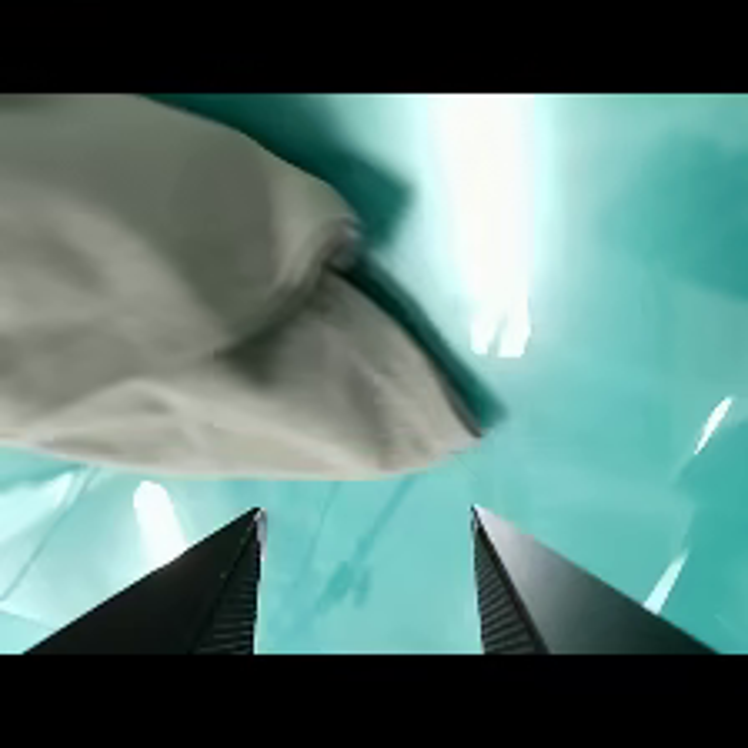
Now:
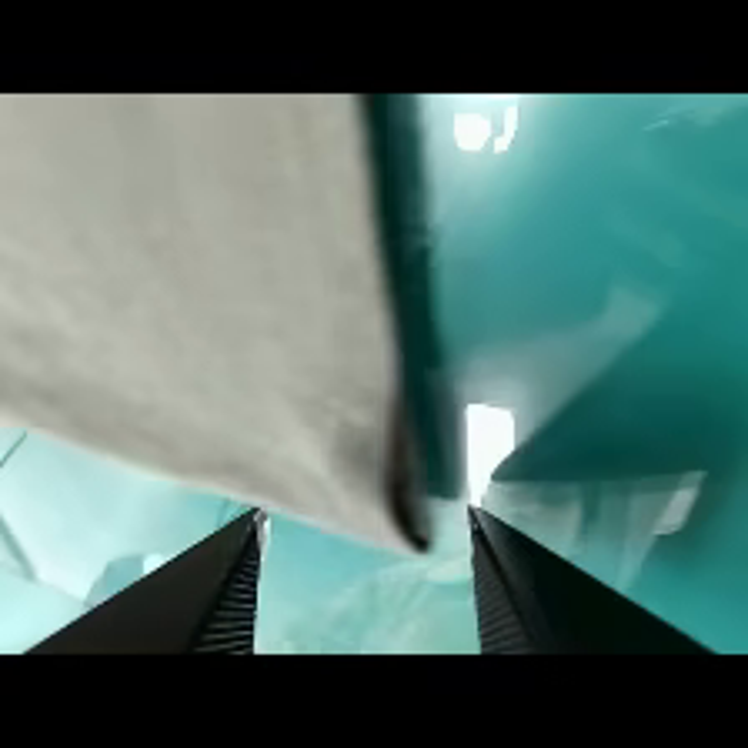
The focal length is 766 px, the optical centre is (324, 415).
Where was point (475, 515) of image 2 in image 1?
on the gripper
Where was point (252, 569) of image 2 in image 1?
on the gripper
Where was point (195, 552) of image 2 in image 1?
on the gripper
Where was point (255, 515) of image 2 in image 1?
on the gripper
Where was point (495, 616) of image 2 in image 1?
on the gripper
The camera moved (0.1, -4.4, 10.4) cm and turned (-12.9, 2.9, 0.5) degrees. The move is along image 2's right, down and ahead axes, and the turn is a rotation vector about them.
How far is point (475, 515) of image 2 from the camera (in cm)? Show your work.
In image 1: it moves with the camera, so can't triangulate
Estimated depth: about 15.8 cm
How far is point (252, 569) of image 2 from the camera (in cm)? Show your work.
In image 1: it moves with the camera, so can't triangulate
Estimated depth: about 15.3 cm
